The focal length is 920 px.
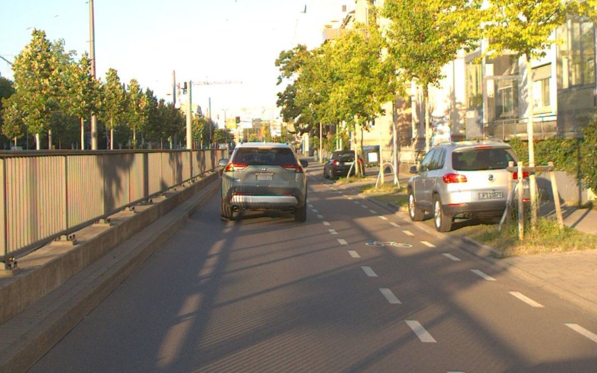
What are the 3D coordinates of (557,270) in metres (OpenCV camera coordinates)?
(3.28, 1.02, 11.71)

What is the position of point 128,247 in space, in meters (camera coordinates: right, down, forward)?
(-2.39, 0.81, 12.95)

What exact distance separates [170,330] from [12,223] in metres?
1.67

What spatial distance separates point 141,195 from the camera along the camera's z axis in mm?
16472

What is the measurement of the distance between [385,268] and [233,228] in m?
6.32

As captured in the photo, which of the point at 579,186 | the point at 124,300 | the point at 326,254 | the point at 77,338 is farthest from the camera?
the point at 579,186

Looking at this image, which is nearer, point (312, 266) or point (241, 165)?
point (312, 266)

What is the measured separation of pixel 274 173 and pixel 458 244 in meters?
4.44

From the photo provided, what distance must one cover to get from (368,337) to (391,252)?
6537mm

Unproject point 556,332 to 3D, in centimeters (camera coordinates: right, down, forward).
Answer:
(225, 121, 809)

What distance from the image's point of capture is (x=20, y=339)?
6.68 m

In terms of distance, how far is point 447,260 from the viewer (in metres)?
13.3

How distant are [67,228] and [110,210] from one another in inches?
115

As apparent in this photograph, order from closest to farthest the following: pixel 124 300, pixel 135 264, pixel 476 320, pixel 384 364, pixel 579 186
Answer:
pixel 384 364 → pixel 476 320 → pixel 124 300 → pixel 135 264 → pixel 579 186

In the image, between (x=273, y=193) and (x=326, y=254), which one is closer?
(x=326, y=254)

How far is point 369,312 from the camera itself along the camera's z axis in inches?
351

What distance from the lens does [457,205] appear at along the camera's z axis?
17219 millimetres

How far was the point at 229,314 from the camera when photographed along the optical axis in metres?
8.65

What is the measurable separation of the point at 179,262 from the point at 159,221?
5.13 metres

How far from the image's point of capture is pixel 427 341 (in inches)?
297

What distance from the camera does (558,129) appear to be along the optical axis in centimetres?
2421

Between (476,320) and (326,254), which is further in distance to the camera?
(326,254)

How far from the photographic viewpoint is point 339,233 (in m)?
17.3
